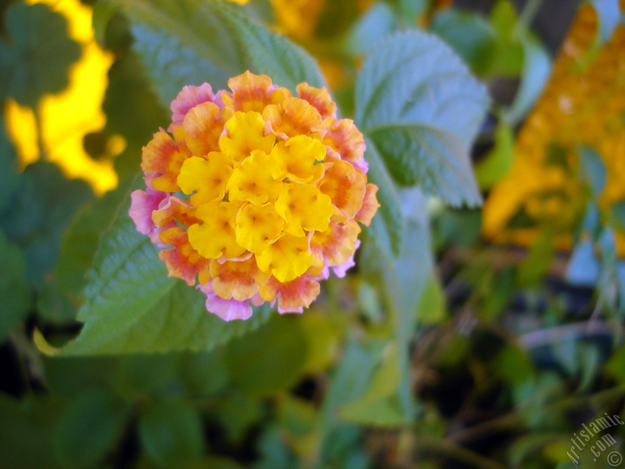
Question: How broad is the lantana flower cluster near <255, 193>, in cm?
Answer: I'd put it at 3.1 centimetres.

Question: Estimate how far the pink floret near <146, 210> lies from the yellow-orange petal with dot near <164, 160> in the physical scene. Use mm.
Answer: roughly 7 millimetres

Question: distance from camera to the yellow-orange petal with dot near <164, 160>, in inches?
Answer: About 2.6 inches from the camera.

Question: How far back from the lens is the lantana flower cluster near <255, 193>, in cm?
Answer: Somewhere near 6.5 centimetres.

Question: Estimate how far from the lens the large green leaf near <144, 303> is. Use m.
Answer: Roughly 0.072 metres from the viewpoint.

